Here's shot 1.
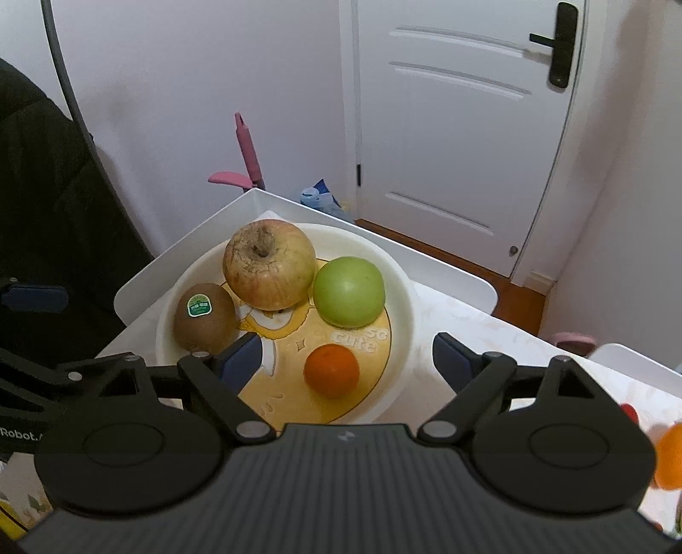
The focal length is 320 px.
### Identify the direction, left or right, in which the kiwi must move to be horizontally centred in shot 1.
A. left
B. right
B

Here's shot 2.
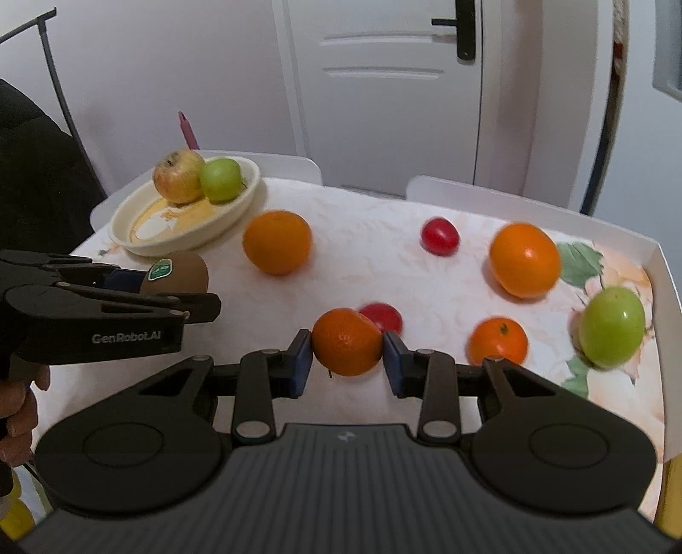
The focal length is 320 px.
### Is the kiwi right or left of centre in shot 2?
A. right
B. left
B

